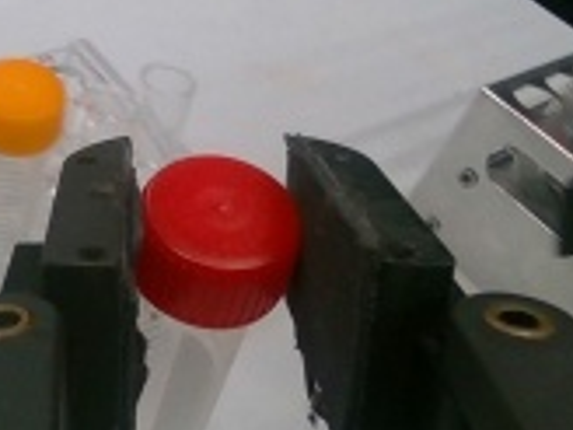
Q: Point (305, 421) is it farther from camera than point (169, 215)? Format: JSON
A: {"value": true}
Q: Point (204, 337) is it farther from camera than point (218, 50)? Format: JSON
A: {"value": false}
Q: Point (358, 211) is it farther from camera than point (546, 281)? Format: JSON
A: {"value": false}
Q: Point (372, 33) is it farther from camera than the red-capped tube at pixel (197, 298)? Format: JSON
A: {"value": true}
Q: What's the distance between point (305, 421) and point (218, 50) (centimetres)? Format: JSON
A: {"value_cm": 21.2}
